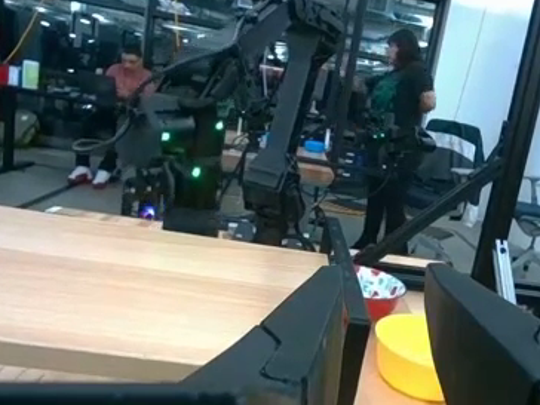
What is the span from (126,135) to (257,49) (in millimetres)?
200

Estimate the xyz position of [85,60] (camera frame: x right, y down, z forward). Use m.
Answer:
(-1.767, -1.385, 4.988)

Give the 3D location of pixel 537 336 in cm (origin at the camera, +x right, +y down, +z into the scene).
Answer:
(3.9, 2.0, 6.5)

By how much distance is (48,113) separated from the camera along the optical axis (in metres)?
5.137

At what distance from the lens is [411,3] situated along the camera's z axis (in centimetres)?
422.1

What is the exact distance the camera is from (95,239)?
0.372 m

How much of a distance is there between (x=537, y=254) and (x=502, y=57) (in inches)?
75.90

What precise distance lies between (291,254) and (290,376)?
333 mm

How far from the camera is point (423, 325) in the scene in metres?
0.534

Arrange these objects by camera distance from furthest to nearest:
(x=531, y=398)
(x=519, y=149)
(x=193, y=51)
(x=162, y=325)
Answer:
1. (x=519, y=149)
2. (x=193, y=51)
3. (x=162, y=325)
4. (x=531, y=398)

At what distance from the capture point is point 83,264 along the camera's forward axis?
322 mm

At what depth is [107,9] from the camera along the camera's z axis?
4.879 m

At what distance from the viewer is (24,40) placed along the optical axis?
4915 millimetres

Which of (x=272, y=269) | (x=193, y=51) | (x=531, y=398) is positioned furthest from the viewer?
(x=193, y=51)

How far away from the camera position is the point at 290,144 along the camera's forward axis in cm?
72.9

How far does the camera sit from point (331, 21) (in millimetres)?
728

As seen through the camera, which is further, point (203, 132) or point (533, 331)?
point (203, 132)

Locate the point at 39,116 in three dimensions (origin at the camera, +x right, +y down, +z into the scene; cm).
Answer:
(-224.7, -85.0, 513.3)

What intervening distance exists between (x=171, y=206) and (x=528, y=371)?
569 mm

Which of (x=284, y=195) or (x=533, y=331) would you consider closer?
(x=533, y=331)

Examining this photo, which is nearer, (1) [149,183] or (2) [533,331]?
(2) [533,331]

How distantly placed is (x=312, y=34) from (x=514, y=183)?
1.288ft

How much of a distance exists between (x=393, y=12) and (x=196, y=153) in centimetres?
421.0
